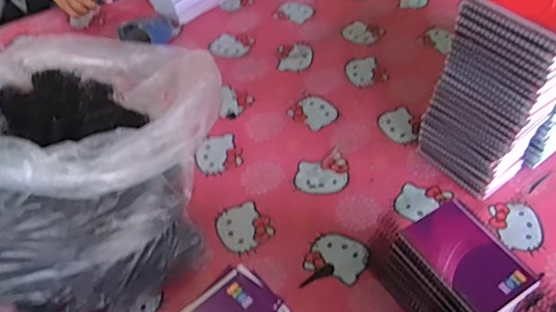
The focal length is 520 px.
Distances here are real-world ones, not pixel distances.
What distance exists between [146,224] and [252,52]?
0.503 meters

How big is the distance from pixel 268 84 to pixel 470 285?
567 millimetres

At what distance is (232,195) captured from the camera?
2.598ft

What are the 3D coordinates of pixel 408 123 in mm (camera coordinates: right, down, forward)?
(224, -56, 872)

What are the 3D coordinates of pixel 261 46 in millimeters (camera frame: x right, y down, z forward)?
(-30, -221, 1059)

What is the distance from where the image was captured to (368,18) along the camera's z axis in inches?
43.78

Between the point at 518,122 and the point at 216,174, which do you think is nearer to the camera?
the point at 518,122

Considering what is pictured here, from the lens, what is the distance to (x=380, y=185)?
2.560ft

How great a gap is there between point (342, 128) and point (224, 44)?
13.10 inches

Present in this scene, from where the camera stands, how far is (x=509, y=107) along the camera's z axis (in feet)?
2.070

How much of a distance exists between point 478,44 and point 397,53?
397 millimetres

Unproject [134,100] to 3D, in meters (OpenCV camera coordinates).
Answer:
(-0.201, -0.078, 0.753)

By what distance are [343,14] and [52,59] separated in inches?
24.21

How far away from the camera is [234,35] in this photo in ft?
3.535

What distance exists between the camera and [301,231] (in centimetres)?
74.1

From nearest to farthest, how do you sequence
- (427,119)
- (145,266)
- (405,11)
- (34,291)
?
1. (34,291)
2. (145,266)
3. (427,119)
4. (405,11)

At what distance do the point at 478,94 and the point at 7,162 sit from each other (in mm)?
559

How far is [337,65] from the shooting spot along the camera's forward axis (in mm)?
1004

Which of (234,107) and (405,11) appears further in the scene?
(405,11)

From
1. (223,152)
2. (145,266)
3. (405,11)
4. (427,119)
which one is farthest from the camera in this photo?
(405,11)

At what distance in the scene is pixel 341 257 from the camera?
0.701m

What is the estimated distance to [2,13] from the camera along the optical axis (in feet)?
7.456

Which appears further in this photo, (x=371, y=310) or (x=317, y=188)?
(x=317, y=188)
